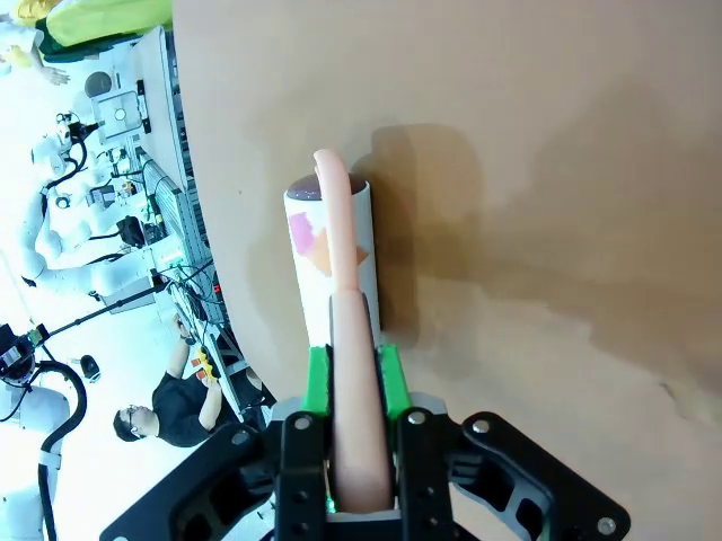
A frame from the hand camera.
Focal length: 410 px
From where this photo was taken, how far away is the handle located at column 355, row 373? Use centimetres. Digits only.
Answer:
13.5
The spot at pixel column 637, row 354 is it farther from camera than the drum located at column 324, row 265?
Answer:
No.
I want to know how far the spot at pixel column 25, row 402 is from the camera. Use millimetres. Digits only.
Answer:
547
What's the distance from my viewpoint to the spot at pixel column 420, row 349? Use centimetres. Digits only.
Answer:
22.1
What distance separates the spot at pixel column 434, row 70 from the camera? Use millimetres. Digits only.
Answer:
147
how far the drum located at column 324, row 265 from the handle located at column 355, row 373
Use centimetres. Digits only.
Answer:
6.5
